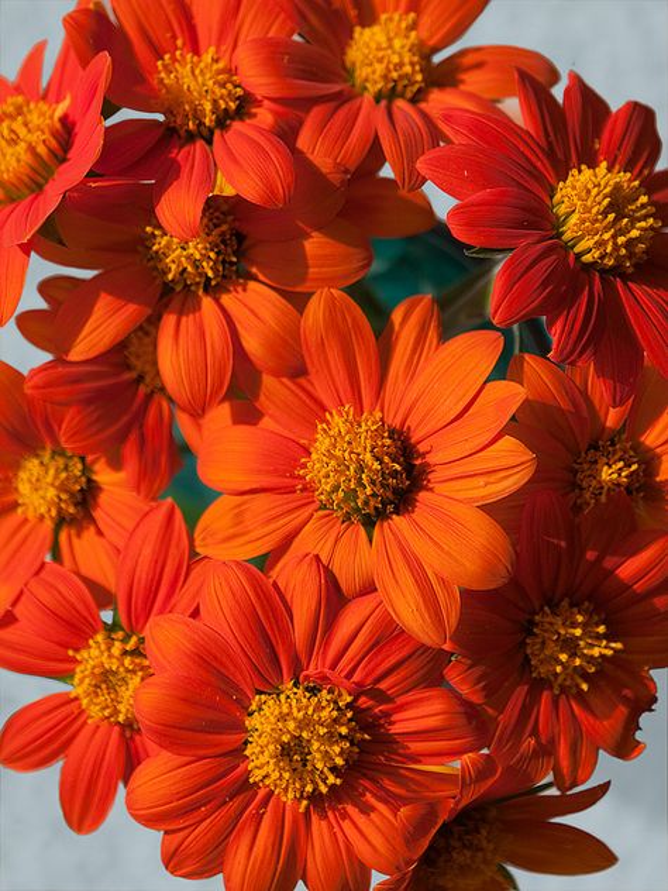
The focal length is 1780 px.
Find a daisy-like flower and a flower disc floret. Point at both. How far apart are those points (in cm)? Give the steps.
Daisy-like flower: pixel (291, 733), depth ≈ 34.5 cm
Flower disc floret: pixel (300, 740), depth ≈ 34.5 cm
Difference across the image ≈ 0.2 cm
Depth difference = 34.5 − 34.5 = 0.0 cm
Distance = √(difference across the image² + depth difference²) = √(0.2² + 0.0²) = 0.2 cm
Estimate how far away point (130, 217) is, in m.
0.36
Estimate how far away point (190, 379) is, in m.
0.36
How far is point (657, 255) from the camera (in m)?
0.37
